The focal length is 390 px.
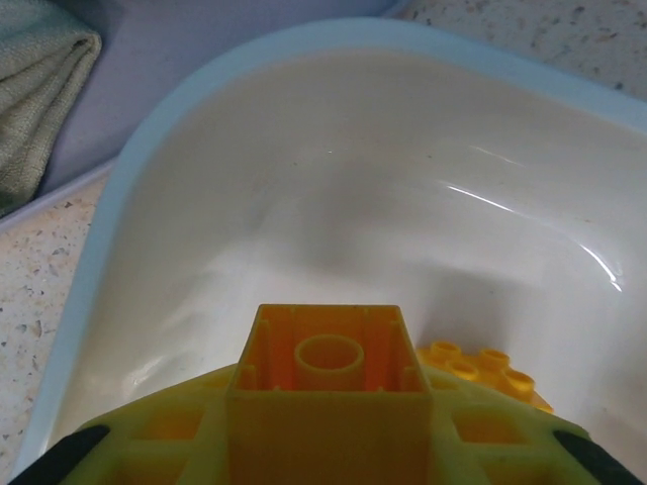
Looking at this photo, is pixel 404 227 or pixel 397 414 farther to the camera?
pixel 404 227

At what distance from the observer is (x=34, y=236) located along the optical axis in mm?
139

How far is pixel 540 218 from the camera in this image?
12.7 centimetres

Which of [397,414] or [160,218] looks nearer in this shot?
[397,414]

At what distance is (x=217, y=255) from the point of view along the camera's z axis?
136 mm

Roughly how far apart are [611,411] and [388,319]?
3.67 inches

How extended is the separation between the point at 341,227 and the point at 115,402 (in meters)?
0.101

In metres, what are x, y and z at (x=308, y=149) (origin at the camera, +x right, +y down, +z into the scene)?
(-0.005, -0.030, 0.129)

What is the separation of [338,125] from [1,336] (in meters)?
0.144

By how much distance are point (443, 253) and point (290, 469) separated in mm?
90

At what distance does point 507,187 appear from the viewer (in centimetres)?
12.5

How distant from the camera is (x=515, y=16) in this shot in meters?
0.124

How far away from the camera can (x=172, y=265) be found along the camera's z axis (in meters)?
0.138

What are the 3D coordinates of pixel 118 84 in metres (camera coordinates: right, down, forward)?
(-0.067, -0.052, 0.128)

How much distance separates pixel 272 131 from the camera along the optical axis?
13.0 centimetres

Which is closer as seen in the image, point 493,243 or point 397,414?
point 397,414

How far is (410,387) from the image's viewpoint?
0.073 metres
